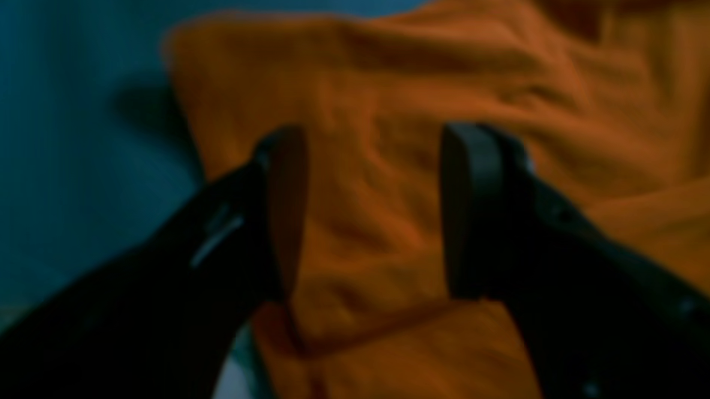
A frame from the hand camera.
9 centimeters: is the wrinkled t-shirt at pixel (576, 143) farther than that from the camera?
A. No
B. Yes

B

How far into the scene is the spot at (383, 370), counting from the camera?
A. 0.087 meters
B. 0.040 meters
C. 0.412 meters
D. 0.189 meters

D

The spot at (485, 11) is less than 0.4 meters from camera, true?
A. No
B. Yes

B

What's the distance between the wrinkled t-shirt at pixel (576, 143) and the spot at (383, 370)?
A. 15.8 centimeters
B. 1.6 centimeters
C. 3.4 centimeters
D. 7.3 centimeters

A

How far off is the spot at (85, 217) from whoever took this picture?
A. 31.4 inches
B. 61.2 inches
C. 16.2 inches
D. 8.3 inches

D

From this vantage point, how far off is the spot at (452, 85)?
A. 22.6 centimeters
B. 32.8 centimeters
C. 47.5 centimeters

A

